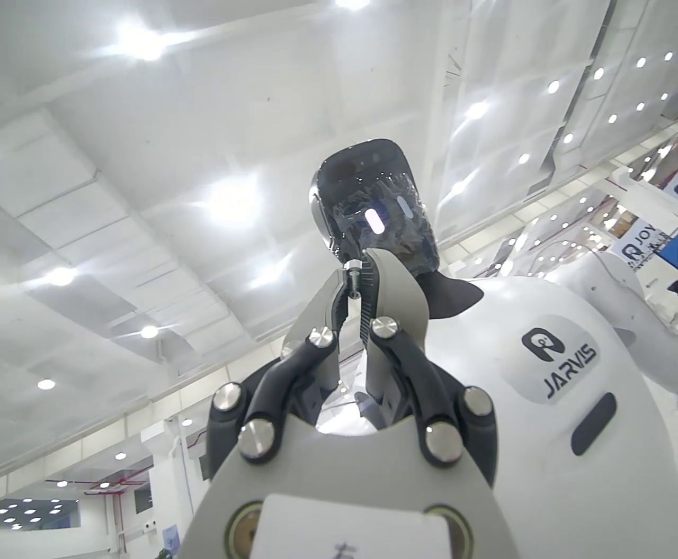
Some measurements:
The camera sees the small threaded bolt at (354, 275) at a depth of 0.4 feet.
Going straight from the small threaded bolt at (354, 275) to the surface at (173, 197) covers 12.9 feet.
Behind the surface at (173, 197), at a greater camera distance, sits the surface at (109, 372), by 2.9 feet.
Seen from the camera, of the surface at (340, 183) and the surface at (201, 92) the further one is the surface at (201, 92).
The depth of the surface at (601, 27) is 11.6 feet.
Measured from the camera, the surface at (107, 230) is 9.8 feet away.
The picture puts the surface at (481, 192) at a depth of 16.8 feet.
